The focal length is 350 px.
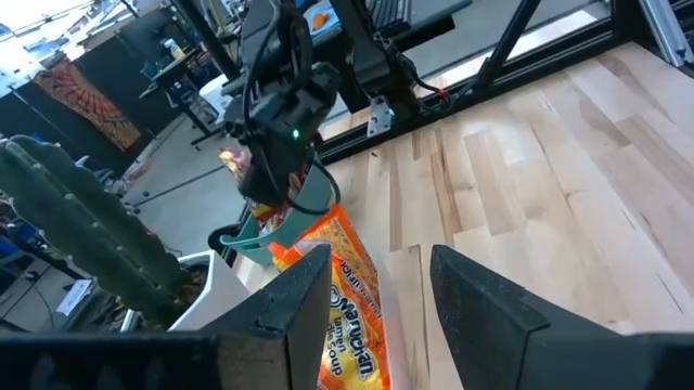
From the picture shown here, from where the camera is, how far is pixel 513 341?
62 mm

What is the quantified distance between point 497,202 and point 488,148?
11.2 centimetres

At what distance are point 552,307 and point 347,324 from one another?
25.9 centimetres

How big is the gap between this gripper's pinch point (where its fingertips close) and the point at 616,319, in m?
0.29

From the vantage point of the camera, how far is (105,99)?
499.4 centimetres

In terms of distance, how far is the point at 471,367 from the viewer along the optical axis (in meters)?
0.08

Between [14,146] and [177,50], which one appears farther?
[177,50]

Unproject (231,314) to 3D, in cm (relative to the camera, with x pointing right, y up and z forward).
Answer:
(-2.2, -2.1, 6.4)

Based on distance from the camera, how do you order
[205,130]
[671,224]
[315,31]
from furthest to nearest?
[205,130] → [315,31] → [671,224]

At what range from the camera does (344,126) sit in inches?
31.96

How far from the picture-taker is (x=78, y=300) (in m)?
2.83

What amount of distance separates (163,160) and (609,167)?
573.6cm

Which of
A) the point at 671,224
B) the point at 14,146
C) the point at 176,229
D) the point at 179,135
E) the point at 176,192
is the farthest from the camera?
the point at 179,135

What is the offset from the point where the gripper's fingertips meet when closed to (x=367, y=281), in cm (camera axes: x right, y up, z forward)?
(0.8, -7.1, 27.1)

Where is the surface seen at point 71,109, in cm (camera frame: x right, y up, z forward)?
(-380.4, 120.7, 473.5)

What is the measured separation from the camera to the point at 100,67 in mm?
4826

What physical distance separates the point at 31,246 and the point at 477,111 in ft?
11.80

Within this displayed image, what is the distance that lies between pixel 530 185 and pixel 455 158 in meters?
0.13

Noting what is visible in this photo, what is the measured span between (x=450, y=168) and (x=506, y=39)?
22.5 centimetres

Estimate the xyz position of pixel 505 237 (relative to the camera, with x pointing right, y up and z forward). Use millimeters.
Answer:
(177, -45, 398)

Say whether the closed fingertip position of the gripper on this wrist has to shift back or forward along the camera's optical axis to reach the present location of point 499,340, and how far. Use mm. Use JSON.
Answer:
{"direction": "back", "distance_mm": 43}

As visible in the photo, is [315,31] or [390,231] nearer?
[390,231]

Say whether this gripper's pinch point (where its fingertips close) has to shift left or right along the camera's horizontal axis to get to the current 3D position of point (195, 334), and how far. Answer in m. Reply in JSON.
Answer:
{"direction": "left", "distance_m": 0.026}

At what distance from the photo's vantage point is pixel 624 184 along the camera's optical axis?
0.37 metres

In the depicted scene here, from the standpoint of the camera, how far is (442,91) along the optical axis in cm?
64.9

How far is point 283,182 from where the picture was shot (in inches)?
15.89

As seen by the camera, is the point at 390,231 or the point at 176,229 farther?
the point at 176,229
